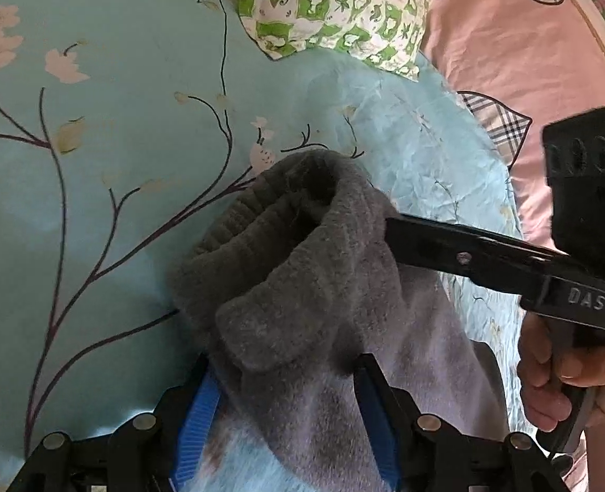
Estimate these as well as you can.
Question: What's the distance from my viewpoint to the surface at (323, 205)?
(A) 6.1 centimetres
(B) 13.4 centimetres
Answer: B

Question: So is the fuzzy grey knitted pants at (296, 291) further from the camera than 6.9 centimetres, would you say?
(A) Yes
(B) No
Answer: A

Question: If you measured straight from the surface at (467, 428) to the fuzzy grey knitted pants at (296, 291) with a ruler, what would you get?
(A) 9.4 centimetres
(B) 44.4 centimetres
(C) 96.6 centimetres
(D) 20.4 centimetres
Answer: D

